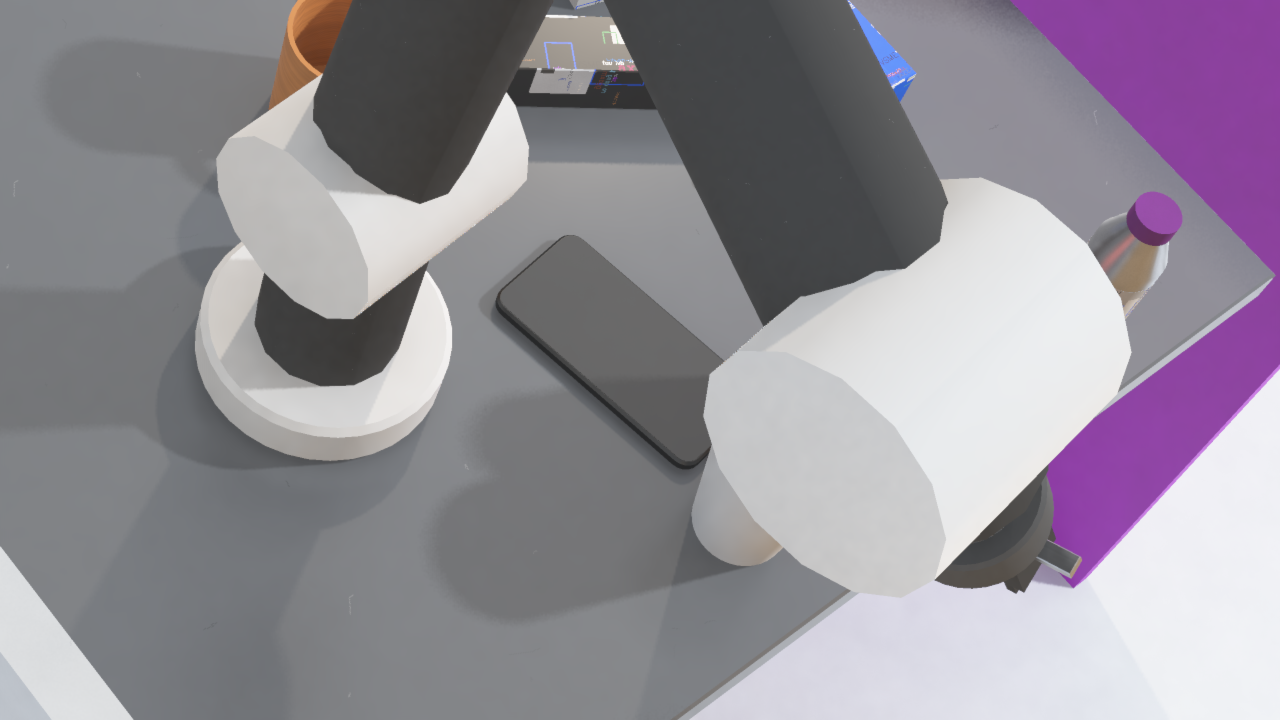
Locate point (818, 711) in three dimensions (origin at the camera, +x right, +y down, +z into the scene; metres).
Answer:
(0.160, 0.315, 2.296)

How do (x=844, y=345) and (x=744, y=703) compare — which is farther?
(x=744, y=703)

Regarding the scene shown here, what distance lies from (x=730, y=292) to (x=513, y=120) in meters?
0.298

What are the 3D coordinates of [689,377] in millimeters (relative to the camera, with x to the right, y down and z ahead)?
(29, 10, 1510)

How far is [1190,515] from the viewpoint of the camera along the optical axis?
8.233 ft

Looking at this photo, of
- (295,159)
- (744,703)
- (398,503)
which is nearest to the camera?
(295,159)

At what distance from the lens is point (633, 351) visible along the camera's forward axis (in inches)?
59.41

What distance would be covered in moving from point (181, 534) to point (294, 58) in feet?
0.932

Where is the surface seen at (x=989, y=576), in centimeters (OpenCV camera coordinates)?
(14.4, 8.9, 105.4)

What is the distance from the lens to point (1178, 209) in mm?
1513

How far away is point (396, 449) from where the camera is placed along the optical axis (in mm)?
1445

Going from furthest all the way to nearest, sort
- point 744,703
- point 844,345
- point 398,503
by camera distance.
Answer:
point 744,703
point 398,503
point 844,345

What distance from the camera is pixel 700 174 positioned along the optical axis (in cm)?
95.2

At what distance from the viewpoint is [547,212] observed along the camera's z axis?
155.4 cm

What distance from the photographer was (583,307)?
4.973 feet

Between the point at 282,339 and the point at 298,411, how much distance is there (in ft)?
0.135

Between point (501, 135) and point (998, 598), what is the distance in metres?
1.230

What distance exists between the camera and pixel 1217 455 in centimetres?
255.5

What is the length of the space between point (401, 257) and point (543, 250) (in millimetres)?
278

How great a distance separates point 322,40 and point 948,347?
74.0 centimetres

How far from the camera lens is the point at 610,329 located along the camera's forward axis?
1513mm
